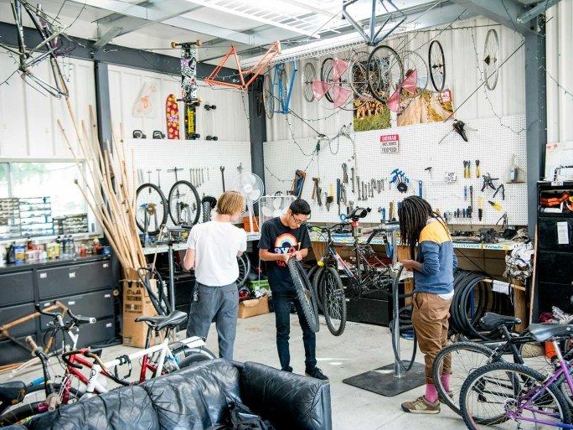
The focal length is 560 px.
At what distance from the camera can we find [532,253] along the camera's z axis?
18.0ft

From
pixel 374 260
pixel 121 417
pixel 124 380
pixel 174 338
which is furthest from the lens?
pixel 374 260

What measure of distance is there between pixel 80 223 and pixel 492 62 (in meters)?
5.02

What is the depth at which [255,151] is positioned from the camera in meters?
8.65

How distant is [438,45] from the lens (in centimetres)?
656

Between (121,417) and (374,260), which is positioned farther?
(374,260)

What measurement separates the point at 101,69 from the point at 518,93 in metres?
4.70

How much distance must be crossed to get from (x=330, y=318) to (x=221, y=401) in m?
3.11

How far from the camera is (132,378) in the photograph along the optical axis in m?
5.10

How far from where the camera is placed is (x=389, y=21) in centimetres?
627

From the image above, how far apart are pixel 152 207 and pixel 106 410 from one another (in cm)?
453

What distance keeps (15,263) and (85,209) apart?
3.75 feet

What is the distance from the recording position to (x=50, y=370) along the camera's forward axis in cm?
536

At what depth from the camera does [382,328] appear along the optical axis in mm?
6466

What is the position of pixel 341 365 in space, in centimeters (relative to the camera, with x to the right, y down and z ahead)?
(51, 139, 520)

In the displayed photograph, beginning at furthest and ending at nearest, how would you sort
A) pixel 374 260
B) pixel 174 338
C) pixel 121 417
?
pixel 374 260, pixel 174 338, pixel 121 417

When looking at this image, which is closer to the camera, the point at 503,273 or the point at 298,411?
the point at 298,411

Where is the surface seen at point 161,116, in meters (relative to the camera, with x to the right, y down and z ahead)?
(-1.66, -1.31, 7.48)

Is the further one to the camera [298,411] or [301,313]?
[301,313]

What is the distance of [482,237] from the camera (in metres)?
5.81

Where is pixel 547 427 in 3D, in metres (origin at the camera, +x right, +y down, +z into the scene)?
(1.73, 1.40, 3.73)

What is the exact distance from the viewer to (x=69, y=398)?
3267 millimetres

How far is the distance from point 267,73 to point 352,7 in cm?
293
